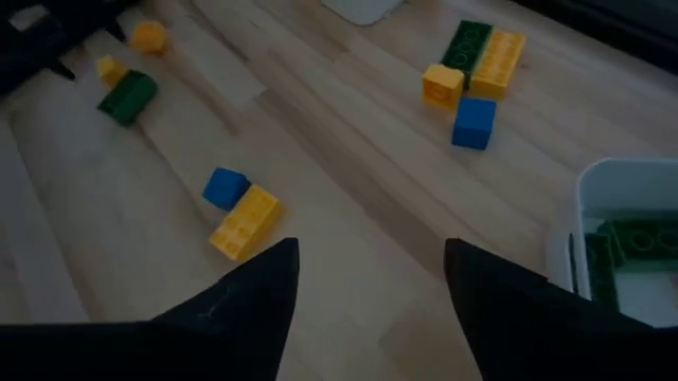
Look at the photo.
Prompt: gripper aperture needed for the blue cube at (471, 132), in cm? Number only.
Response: 2.9

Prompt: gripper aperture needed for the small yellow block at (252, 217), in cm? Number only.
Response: 3.6

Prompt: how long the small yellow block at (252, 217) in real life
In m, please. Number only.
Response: 0.061

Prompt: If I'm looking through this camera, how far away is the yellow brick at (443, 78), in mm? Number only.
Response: 302

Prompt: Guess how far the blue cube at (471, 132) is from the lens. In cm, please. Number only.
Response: 28.3

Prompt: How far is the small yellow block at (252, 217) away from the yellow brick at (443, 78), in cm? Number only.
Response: 20.6

